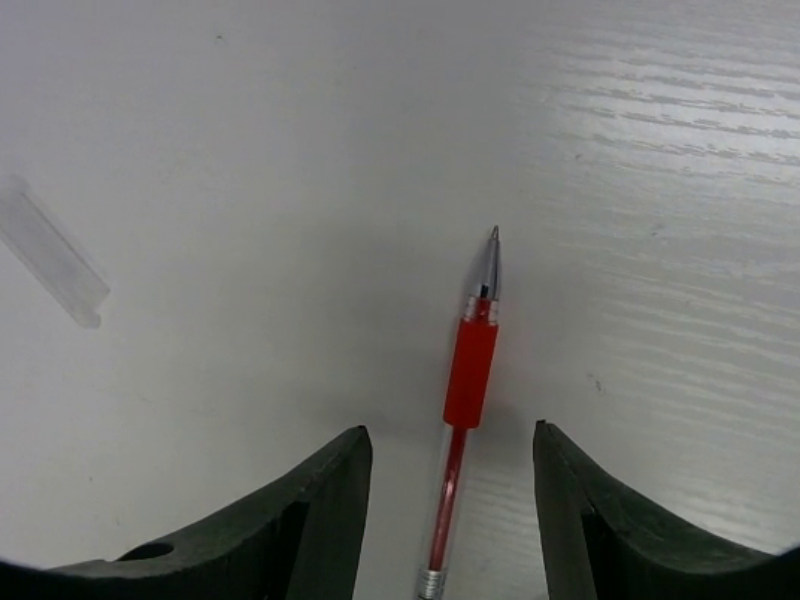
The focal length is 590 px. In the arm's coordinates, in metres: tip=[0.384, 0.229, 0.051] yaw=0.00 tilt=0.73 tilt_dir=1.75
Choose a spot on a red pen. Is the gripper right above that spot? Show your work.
Red pen: at (476, 335)
Going straight down, the gripper lands at: (460, 423)
Offset right in the image: about 0.005 m
Offset up in the image: about 0.025 m
Image right, in the arm's axes = (cos(yaw), sin(yaw)) = (cos(0.00), sin(0.00)) = (1.000, 0.000)
Image up, in the arm's axes = (-sin(yaw), cos(yaw)) = (0.000, 1.000)
Move = offset right * image right + offset up * image up = 0.005 * (1.000, 0.000) + 0.025 * (0.000, 1.000) = (0.005, 0.025) m
Goal = tip + move = (0.384, 0.229) + (0.005, 0.025) = (0.389, 0.254) m
Length of the move = sqrt(0.005^2 + 0.025^2) = 0.025 m
Lined up (within 0.02 m)? 0.025 >= 0.02, so no
